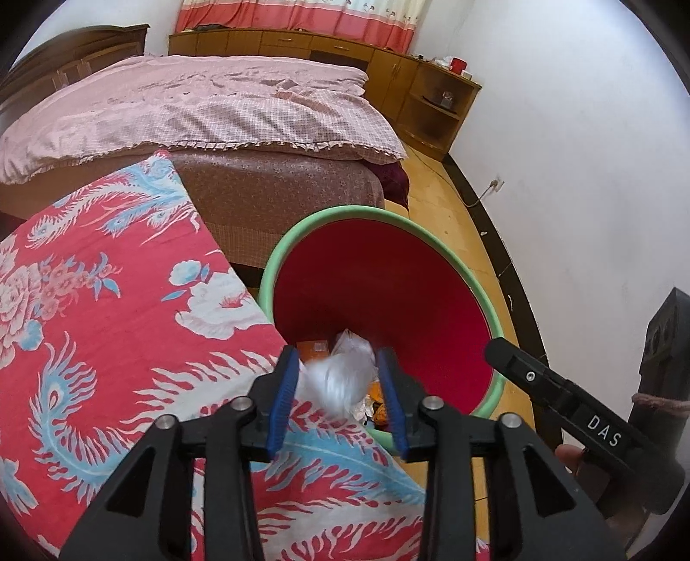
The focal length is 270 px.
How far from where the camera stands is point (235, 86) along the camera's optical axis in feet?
2.196

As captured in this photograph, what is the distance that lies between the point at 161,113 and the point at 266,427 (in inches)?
29.19

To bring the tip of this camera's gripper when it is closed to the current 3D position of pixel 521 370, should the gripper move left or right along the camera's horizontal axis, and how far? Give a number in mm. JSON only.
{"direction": "right", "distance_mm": 97}

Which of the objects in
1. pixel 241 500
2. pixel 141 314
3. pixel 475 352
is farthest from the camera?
pixel 475 352

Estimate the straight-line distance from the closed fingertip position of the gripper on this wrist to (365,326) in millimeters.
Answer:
302

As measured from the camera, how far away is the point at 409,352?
388 mm

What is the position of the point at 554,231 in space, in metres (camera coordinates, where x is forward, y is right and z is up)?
(0.863, 0.927, 0.236)

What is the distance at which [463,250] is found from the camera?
4.103ft

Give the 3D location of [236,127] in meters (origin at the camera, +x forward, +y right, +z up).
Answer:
(0.472, -0.228, 0.344)

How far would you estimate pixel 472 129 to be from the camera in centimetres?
153.9

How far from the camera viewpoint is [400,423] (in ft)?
0.238

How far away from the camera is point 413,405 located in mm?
77

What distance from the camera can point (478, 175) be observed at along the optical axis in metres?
1.477

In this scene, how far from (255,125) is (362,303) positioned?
432mm

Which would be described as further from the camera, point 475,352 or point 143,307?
point 475,352

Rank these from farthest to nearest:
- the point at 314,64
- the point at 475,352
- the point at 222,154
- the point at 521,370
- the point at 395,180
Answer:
the point at 314,64
the point at 395,180
the point at 222,154
the point at 475,352
the point at 521,370

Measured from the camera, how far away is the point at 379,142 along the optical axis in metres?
0.511

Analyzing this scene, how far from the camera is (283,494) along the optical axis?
0.102 meters

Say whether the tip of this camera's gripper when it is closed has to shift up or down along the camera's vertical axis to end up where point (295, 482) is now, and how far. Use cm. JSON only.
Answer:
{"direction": "down", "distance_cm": 6.6}

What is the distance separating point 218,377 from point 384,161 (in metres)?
0.532

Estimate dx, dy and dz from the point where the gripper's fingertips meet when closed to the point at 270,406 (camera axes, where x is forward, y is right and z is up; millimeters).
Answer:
(-54, -23, -4)

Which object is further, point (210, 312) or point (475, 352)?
point (475, 352)

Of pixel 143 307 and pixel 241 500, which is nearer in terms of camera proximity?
pixel 241 500

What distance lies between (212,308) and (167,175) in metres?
0.188

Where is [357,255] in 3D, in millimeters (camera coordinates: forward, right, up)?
(309, 19, 36)

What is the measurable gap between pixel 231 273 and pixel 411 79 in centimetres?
258.4

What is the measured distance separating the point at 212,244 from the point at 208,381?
0.354 ft
